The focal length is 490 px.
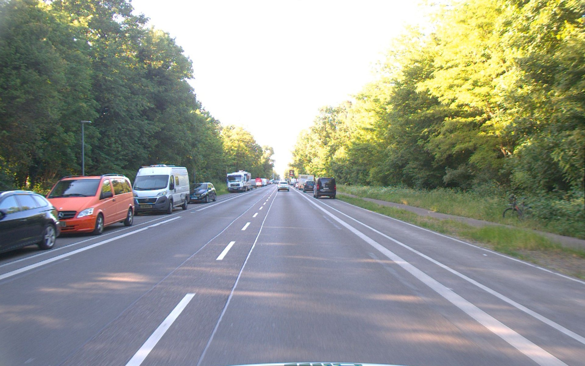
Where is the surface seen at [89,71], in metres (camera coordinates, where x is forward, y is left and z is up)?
(31.36, 13.24, 6.60)

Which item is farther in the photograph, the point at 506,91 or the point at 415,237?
the point at 506,91

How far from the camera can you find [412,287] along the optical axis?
23.5 ft

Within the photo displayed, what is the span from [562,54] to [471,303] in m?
14.0

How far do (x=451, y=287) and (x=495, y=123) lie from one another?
71.0 feet

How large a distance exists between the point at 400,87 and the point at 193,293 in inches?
1294

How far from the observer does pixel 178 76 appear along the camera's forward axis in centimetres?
4935

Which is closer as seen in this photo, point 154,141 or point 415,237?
point 415,237

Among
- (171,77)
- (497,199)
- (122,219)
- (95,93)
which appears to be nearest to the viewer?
(122,219)

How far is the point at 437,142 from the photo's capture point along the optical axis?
1168 inches

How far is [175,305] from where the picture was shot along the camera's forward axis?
616cm

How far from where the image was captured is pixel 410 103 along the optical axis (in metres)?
34.7

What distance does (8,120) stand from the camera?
20454 mm

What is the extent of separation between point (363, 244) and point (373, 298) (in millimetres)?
5682

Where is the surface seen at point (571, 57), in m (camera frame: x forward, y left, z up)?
(16.91, -9.44, 4.01)

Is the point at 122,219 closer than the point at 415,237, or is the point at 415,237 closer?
the point at 415,237

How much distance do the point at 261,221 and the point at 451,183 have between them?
20799 millimetres

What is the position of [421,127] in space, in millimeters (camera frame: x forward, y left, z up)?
(34975, -8823, 3598)

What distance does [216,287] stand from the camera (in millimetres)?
7101

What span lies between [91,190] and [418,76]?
24.0 meters

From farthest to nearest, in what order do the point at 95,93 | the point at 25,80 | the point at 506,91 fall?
1. the point at 95,93
2. the point at 506,91
3. the point at 25,80

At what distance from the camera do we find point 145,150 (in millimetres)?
40774

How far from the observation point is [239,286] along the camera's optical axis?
7.25 metres
